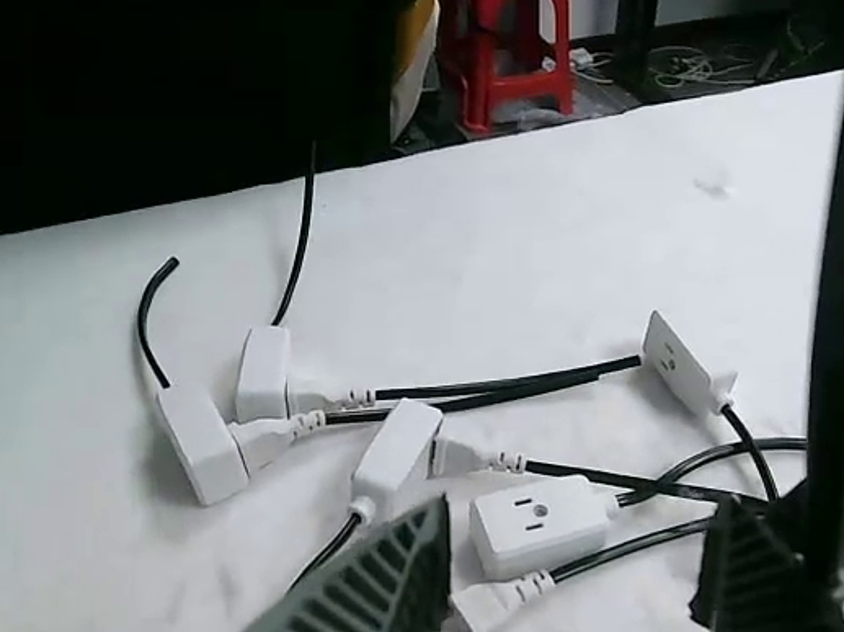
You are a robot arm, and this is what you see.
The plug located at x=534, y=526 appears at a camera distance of 27.6 centimetres.
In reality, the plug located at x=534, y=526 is 3.3 centimetres wide.
